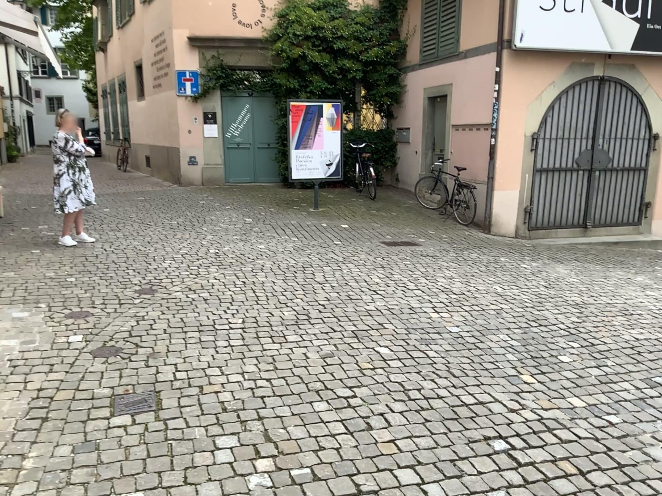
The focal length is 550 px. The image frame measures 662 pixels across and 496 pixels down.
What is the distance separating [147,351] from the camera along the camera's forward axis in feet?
12.0

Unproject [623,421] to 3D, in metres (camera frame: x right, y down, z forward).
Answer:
(1.67, 0.97, 3.08)

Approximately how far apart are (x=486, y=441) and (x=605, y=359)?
1752 millimetres

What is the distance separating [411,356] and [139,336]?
193 cm

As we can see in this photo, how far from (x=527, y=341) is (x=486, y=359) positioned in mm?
610

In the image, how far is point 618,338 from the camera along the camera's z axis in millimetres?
4430

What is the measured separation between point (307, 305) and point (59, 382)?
7.19 ft

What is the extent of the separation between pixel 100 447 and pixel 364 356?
5.86ft

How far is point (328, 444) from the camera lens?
104 inches

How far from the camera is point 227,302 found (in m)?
4.78

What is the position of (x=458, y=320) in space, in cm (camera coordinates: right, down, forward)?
(112, 61, 465)

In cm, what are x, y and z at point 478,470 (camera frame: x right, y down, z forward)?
(69, 101, 250)

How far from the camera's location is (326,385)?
3.27 metres

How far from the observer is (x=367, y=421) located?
9.43 ft

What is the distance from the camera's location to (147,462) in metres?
2.42

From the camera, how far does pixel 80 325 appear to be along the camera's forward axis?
13.3 feet

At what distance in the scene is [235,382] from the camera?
324 cm
